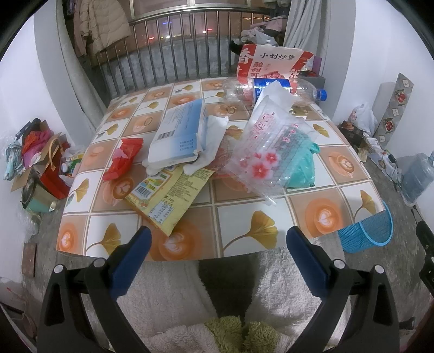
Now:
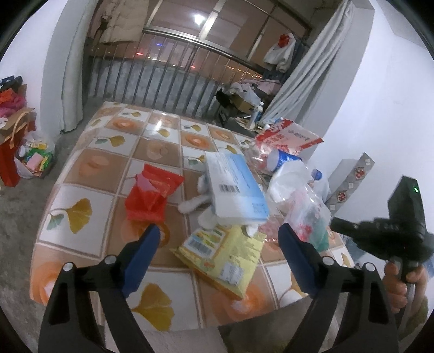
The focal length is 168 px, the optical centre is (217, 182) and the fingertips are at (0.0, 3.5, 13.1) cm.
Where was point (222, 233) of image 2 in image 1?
[166, 176]
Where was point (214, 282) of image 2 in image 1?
[150, 220]
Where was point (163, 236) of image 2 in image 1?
[128, 188]
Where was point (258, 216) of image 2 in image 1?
[185, 153]
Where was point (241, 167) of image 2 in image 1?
[192, 111]
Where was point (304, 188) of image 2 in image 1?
[271, 109]
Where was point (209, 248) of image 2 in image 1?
[149, 191]
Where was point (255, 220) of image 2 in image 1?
[183, 158]
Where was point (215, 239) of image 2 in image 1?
[158, 183]
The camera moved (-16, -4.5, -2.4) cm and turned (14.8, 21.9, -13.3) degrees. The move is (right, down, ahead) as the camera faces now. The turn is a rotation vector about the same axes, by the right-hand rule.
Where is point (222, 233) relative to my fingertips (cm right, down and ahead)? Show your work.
Same point in image 1: (166, 176)
Lens distortion: small
Corrected for the turn = (166, 176) rotated by (-14.8, -21.9, 13.3) degrees = (79, 200)
Parallax in x = 79 − 222 = -143 px
Pixels from centre = 79 − 217 = -138 px
Depth = (focal length × move right − pixels from centre × move ahead) ÷ parallax = (168 × (-16) − (-138) × (-2.4)) ÷ (-143) = (-2688 − 331.2) ÷ (-143) = -3019.2 ÷ (-143) = 21.1 cm
Right of the camera ≈ 0.7 cm
Down from the camera ≈ 6.6 cm
Offset = (right, down, depth) − fingertips = (0.7, 6.6, 21.1) − (0.0, 3.5, 13.1) = (0.7, 3.1, 8.0) cm
If I closed now, would that point be between the fingertips? no
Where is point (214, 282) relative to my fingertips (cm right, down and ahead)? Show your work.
Same point in image 1: (150, 220)
Lens distortion: large, but it has little effect on this depth
Corrected for the turn = (150, 220) rotated by (-14.8, -21.9, 13.3) degrees = (25, 256)
Parallax in x = 25 − 214 = -189 px
Pixels from centre = 25 − 217 = -192 px
Depth = (focal length × move right − pixels from centre × move ahead) ÷ parallax = (168 × (-16) − (-192) × (-2.4)) ÷ (-189) = (-2688 − 460.8) ÷ (-189) = -3148.8 ÷ (-189) = 16.7 cm
Right of the camera ≈ -0.3 cm
Down from the camera ≈ 11.3 cm
Offset = (right, down, depth) − fingertips = (-0.3, 11.3, 16.7) − (0.0, 3.5, 13.1) = (-0.3, 7.8, 3.6) cm
If I closed now, would that point be between the fingertips? no
